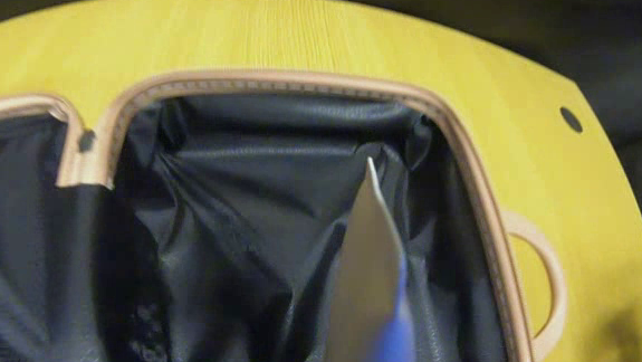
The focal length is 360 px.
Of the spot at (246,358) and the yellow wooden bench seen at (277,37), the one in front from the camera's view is the spot at (246,358).
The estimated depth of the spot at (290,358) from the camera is 17.3cm.
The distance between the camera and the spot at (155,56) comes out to 26.5cm.
